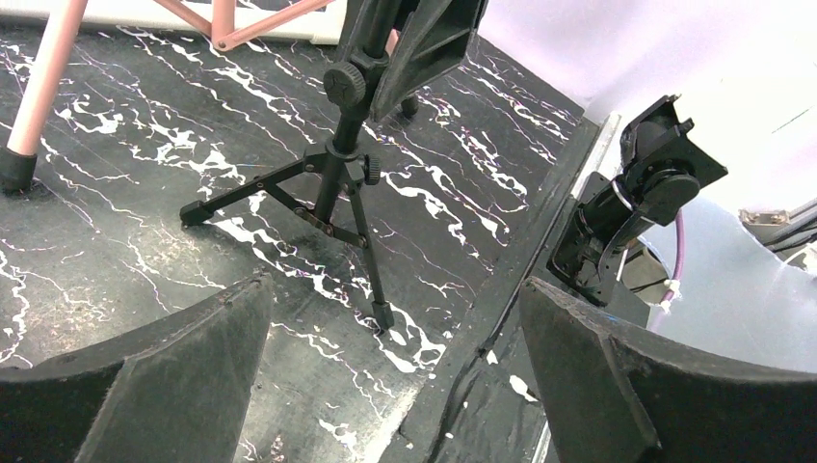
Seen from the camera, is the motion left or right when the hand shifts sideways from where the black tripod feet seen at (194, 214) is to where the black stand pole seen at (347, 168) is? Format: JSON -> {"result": "right"}
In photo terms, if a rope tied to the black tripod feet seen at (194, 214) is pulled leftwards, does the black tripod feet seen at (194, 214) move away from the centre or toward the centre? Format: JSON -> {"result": "away from the centre"}
